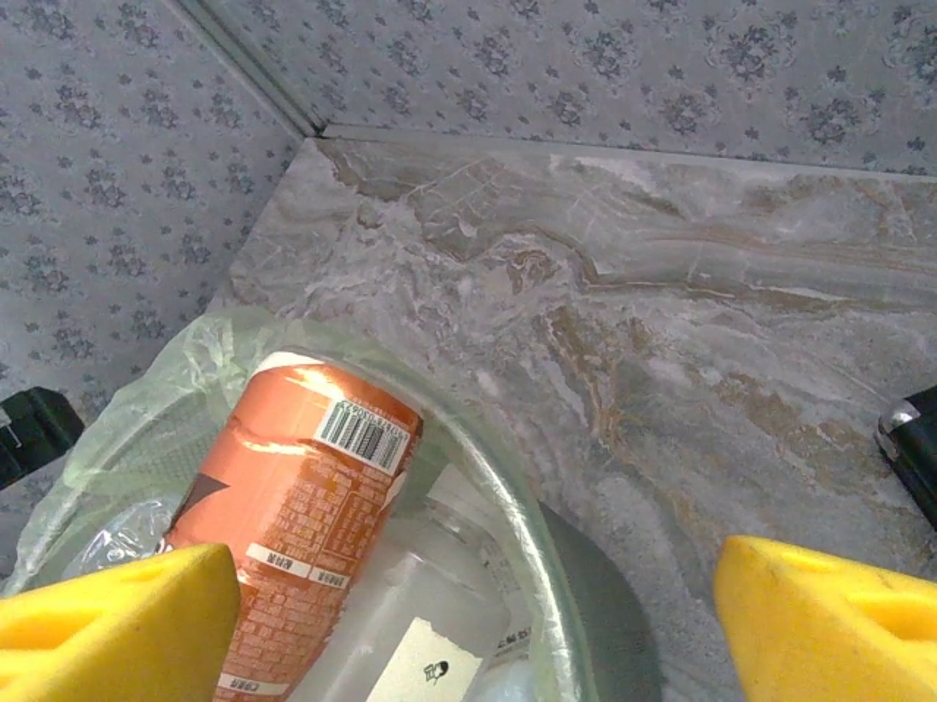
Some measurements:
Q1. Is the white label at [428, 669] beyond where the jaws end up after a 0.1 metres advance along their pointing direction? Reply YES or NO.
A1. NO

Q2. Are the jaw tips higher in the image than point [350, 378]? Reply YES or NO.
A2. NO.

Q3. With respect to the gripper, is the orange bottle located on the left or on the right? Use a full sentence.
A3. Horizontally, the orange bottle is offset from the gripper to the left.

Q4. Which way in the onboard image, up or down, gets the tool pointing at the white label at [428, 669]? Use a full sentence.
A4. Pointing the TCP at the white label at [428, 669] means moving it in the image down.

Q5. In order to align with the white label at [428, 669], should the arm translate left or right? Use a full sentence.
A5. To grasp the white label at [428, 669], the jaws have to slide left.

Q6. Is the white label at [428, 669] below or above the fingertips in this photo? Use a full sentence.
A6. In the photo, the white label at [428, 669] is below the fingertips.

